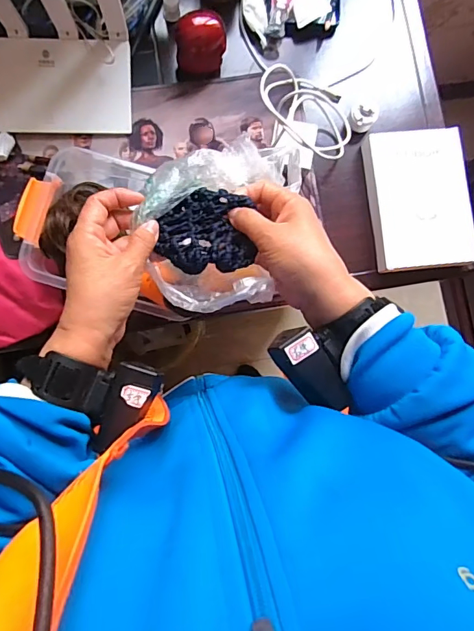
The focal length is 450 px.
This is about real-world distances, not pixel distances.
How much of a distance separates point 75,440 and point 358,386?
0.207m

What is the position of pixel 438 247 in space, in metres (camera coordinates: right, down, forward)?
(0.241, -0.084, 0.545)

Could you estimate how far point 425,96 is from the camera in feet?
1.932

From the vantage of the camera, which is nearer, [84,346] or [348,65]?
[84,346]

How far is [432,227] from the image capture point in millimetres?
548

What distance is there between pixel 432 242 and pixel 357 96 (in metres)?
0.226

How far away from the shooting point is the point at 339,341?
34.0 centimetres

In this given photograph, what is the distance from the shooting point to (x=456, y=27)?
1.044m

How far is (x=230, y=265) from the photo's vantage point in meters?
0.360

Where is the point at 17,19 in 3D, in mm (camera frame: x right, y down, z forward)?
(-259, -350, 501)

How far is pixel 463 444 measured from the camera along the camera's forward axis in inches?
12.25

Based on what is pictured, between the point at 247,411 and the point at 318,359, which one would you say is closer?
the point at 247,411

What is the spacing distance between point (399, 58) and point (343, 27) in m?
0.091

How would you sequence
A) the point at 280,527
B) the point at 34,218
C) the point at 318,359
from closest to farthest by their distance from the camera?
the point at 280,527 → the point at 318,359 → the point at 34,218

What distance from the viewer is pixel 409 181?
0.550 meters

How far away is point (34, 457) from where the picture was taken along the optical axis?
28.8 cm

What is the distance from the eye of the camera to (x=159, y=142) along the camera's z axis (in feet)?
1.834

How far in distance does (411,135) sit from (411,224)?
11.3 cm

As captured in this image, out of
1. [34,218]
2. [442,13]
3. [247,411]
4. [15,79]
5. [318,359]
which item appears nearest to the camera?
[247,411]

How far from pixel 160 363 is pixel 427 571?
1006 mm

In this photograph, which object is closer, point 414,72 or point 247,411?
point 247,411

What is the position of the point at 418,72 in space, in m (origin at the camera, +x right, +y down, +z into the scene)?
(0.239, -0.323, 0.586)

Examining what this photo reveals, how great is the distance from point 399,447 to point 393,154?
0.420 metres
